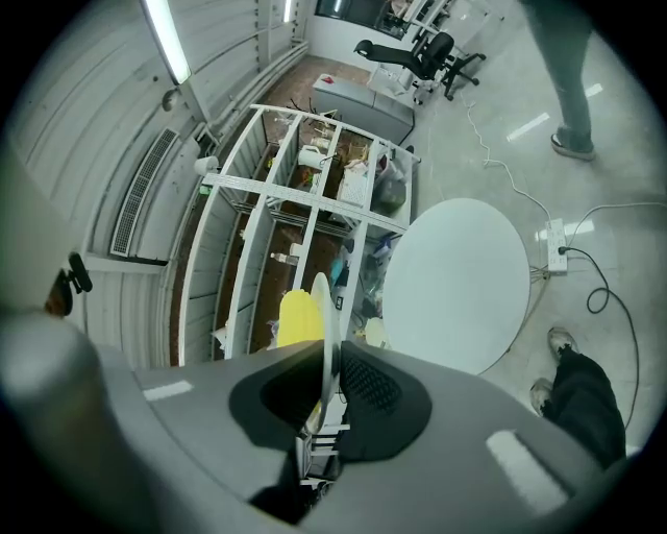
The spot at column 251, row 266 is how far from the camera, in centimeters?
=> 127.2 cm.
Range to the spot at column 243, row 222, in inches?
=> 64.3 in.
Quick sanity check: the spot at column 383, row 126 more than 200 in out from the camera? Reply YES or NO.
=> NO.
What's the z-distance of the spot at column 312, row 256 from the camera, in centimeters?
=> 181.4 cm.
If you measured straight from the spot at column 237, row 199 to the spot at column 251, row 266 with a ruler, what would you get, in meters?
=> 0.843 m.
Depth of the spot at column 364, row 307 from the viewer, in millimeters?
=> 1710 mm.
